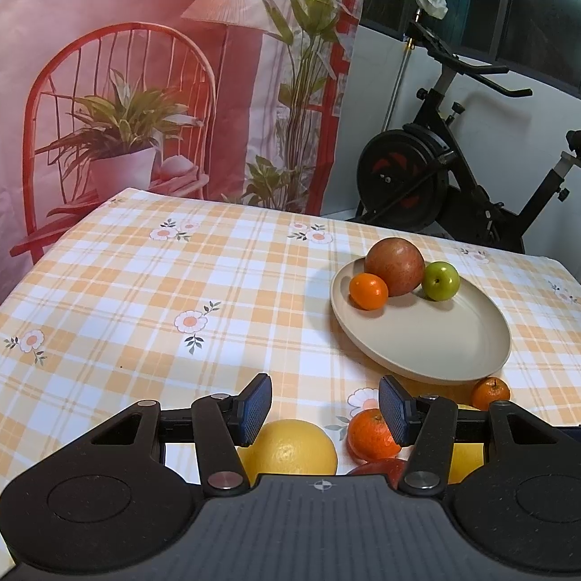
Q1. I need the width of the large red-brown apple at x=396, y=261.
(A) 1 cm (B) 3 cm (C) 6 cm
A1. (C)

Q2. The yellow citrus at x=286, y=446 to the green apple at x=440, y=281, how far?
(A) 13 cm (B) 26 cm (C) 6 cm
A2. (B)

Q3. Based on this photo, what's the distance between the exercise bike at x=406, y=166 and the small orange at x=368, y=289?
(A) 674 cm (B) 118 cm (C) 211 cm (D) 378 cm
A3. (B)

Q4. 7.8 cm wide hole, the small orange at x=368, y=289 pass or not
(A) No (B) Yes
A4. (B)

